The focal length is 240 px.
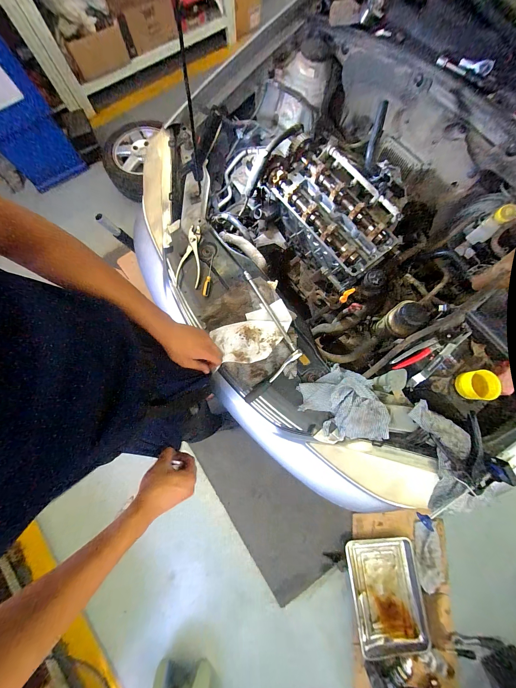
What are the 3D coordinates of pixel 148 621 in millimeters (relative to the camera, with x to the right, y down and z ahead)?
(-624, 1582, 1356)

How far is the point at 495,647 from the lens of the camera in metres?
1.160

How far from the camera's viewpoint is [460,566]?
1.396 m

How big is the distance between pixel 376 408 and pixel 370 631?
4.703 ft

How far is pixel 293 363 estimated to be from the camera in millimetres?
647

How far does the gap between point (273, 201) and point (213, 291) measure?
392 millimetres

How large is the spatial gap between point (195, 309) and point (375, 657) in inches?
71.98

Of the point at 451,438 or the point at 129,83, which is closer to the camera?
the point at 451,438

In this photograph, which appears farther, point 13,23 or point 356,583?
point 13,23

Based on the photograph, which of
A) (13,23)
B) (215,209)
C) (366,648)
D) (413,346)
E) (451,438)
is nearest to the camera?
(451,438)

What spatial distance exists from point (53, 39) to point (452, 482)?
317.5 cm

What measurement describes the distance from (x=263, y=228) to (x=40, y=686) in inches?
86.66

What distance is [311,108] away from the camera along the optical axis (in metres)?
0.828

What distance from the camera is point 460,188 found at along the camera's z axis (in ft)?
2.583

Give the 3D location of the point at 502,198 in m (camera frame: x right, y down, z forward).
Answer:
(0.742, -0.441, 0.724)

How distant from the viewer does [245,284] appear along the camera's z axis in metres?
0.682

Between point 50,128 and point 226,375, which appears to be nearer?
point 226,375

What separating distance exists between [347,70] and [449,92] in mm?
312

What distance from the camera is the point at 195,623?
1348 millimetres

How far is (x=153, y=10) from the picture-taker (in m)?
1.673

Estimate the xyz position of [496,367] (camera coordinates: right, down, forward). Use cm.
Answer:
(61.1, 6.1, 61.1)

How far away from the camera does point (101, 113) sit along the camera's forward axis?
189.3 cm

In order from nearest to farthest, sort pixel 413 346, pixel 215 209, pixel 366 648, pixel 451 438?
pixel 451 438, pixel 413 346, pixel 215 209, pixel 366 648
